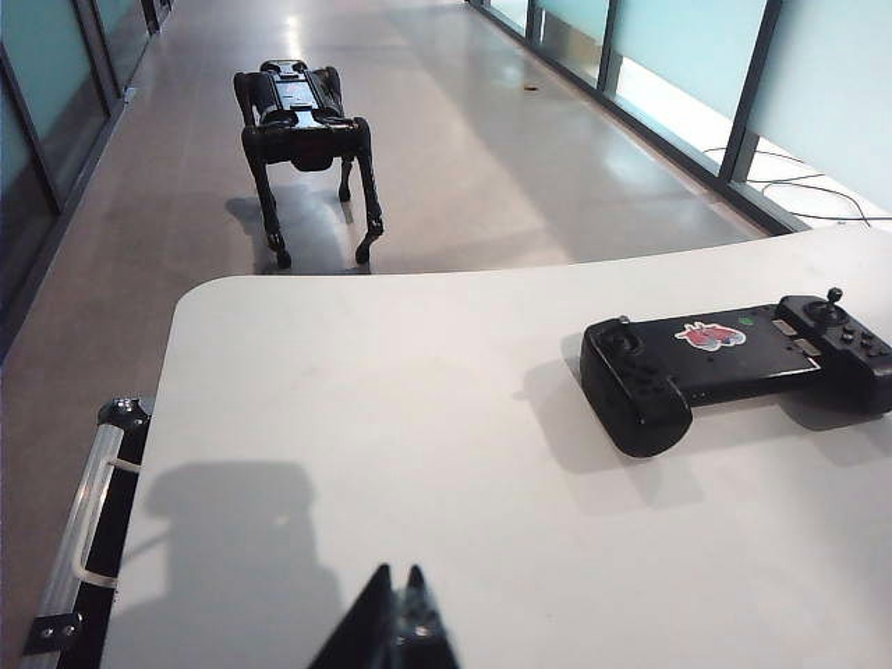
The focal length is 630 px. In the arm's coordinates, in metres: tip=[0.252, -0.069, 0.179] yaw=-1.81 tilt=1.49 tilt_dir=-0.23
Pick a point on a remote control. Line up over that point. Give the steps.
Remote control: pixel (739, 363)
Where the gripper would land: below the image
Error right in the image ≈ 0.202 m
Error up in the image ≈ 0.309 m
Image right, in the arm's axes = (cos(yaw), sin(yaw)) = (cos(-1.81), sin(-1.81)) = (-0.237, -0.972)
Image up, in the arm's axes = (-sin(yaw), cos(yaw)) = (0.972, -0.237)
Move = error right × image right + error up × image up = 0.202 × (-0.237, -0.972) + 0.309 × (0.972, -0.237) = (0.252, -0.270) m
New position = tip + move = (0.252, -0.069) + (0.252, -0.270) = (0.504, -0.339) m
Distance to move = √(0.252² + (-0.270)²) = 0.369 m
Already lined up (within 0.02 m)? 0.369 ≥ 0.02, so no
